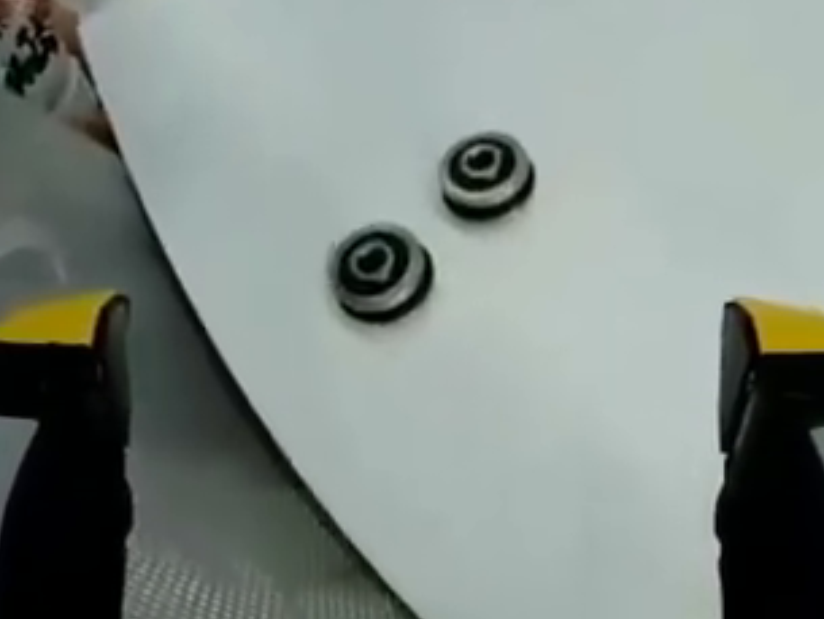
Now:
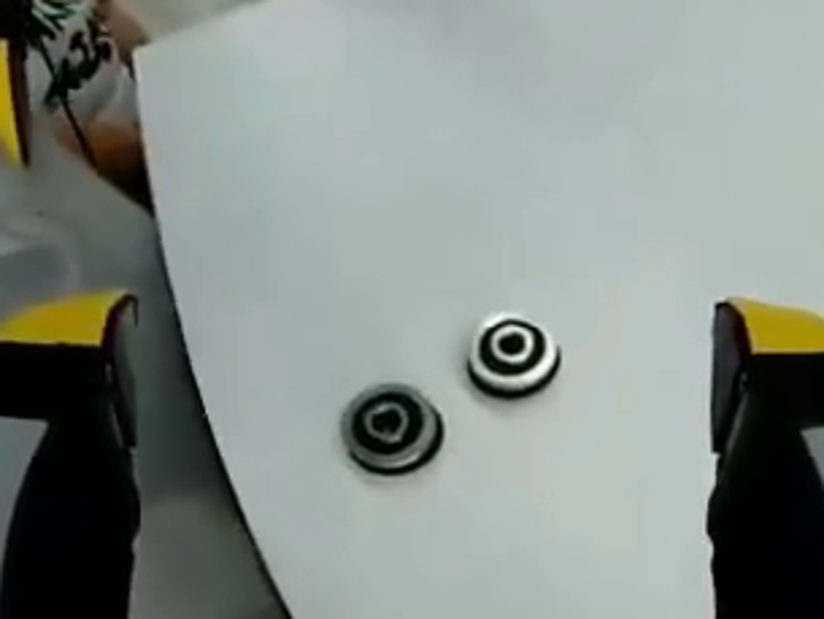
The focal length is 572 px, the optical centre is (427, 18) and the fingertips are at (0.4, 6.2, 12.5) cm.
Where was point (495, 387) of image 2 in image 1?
[472, 208]
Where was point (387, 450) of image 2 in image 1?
[376, 290]
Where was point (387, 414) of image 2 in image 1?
[372, 254]
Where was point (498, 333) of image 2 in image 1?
[466, 154]
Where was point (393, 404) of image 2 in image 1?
[377, 242]
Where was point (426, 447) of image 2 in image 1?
[416, 283]
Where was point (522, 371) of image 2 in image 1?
[496, 185]
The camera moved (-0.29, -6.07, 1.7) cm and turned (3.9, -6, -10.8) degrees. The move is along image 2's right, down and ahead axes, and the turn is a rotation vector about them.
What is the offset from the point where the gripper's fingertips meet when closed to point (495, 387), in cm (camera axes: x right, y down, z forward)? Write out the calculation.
In image 1: (472, 208)
Lens distortion: too large to triangulate
Estimated depth ~ 21.5 cm
Right of the camera ~ 3.0 cm
Down from the camera ~ 16.4 cm
From the fingertips = (right, down, depth) - fingertips = (3.0, 16.4, 21.5) - (0.4, 6.2, 12.5) = (2.6, 10.2, 9.0) cm
Between the fingers? no
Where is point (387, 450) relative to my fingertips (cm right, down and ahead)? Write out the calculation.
In image 1: (376, 290)
Lens distortion: too large to triangulate
Estimated depth ~ 18.8 cm
Right of the camera ~ -1.6 cm
Down from the camera ~ 17.9 cm
From the fingertips = (right, down, depth) - fingertips = (-1.6, 17.9, 18.8) - (0.4, 6.2, 12.5) = (-2.0, 11.7, 6.3) cm
Between the fingers? no
